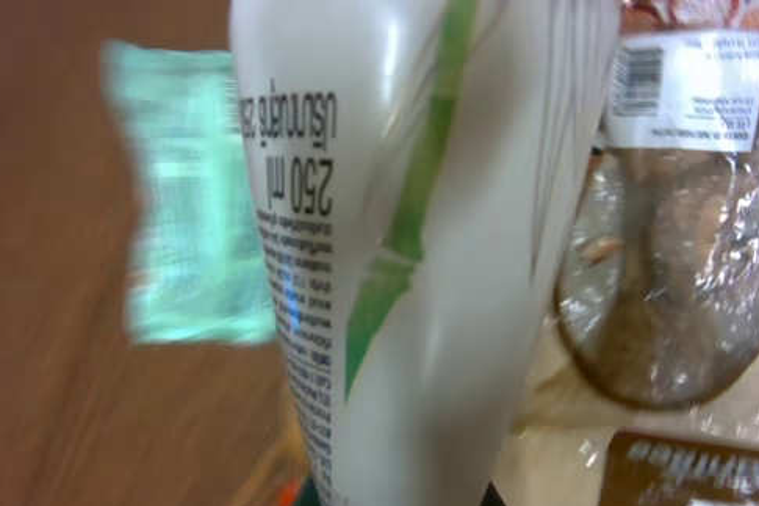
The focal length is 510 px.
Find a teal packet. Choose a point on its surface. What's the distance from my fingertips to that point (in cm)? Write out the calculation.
Where the fingertips would meet: pixel (394, 466), depth ≈ 9.5 cm
Teal packet: pixel (201, 299), depth ≈ 22.1 cm
Forward = object depth - fingertip depth = 22.1 - 9.5 = 12.6 cm
Right of the fingertips ≈ -8.5 cm
Down from the fingertips ≈ -2.6 cm
Total distance = √(forward² + right² + down²) = √(12.6² + (-8.5)² + (-2.6)²) = 15.4 cm
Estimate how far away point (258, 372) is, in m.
0.249
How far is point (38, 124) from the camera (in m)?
0.251
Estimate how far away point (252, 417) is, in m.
0.253
